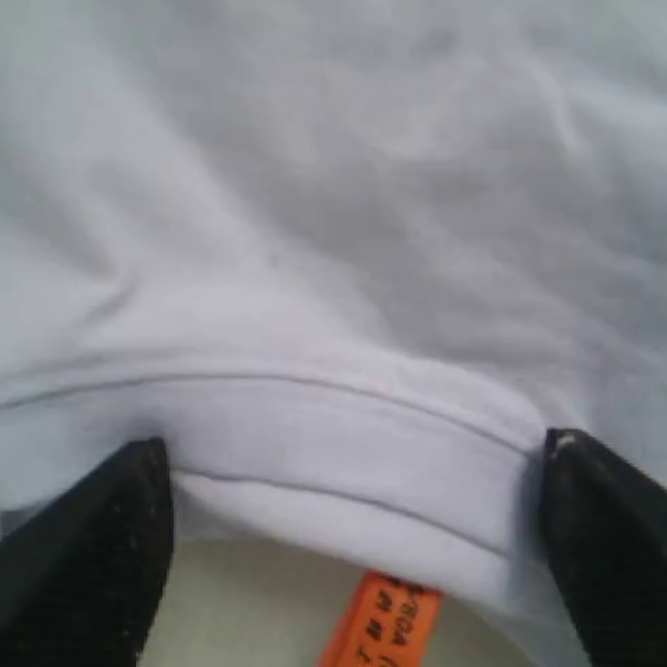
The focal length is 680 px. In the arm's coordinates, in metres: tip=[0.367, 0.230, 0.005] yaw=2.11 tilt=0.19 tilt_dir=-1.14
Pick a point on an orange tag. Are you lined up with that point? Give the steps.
Orange tag: pixel (382, 627)
Spot straight below the gripper: (354, 485)
Offset right in the picture ≈ 0.007 m
Offset up in the picture ≈ -0.026 m
Picture right, in the arm's axes = (cos(yaw), sin(yaw)) = (cos(2.11), sin(2.11)) = (-0.513, 0.858)
Picture up, in the arm's axes = (-sin(yaw), cos(yaw)) = (-0.858, -0.513)
Move = offset right × picture right + offset up × picture up = 0.007 × (-0.513, 0.858) + (-0.026) × (-0.858, -0.513) = (0.019, 0.019) m
New position = tip + move = (0.367, 0.230) + (0.019, 0.019) = (0.386, 0.249) m
Distance to move = √(0.019² + 0.019²) = 0.027 m
Lined up (within 0.02 m)? 0.027 ≥ 0.02, so no
